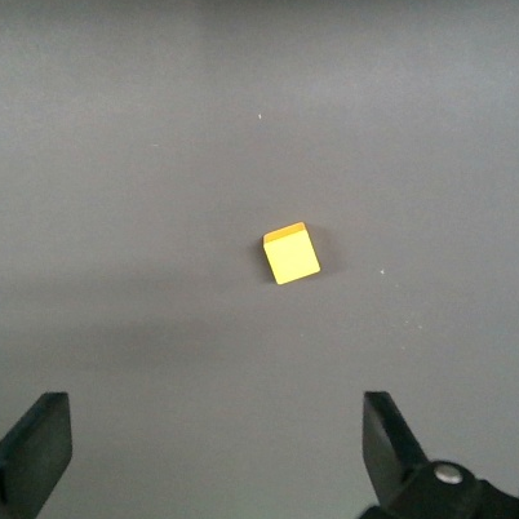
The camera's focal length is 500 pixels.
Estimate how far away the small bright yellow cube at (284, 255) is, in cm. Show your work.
True size ≈ 4.9 cm
Opposite edges: (268, 261), (311, 246)
Size in pixels = √((311 − 268)² + (261 − 246)²) = 46 px
Distance = focal length × true size ÷ size in pixels = 500 × 4.9 ÷ 46 = 53.3 cm
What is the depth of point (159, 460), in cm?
67.2
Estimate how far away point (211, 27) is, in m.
0.56
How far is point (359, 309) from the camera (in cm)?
61.5
